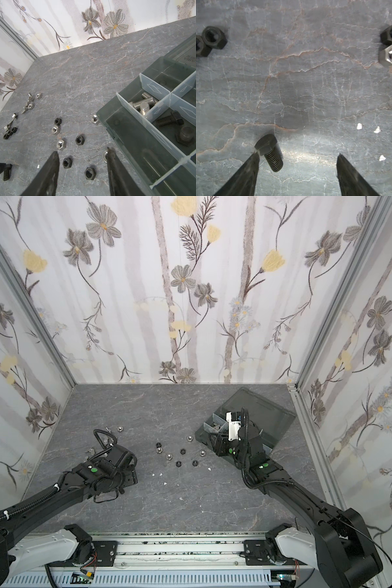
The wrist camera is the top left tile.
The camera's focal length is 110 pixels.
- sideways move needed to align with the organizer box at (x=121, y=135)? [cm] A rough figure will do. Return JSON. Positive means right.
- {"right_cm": 9}
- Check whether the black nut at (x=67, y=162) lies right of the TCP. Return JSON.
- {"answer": false}
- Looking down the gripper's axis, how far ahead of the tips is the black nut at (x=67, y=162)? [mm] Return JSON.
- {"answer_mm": 117}
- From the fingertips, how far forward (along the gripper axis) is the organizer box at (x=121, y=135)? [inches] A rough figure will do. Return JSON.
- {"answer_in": 5}
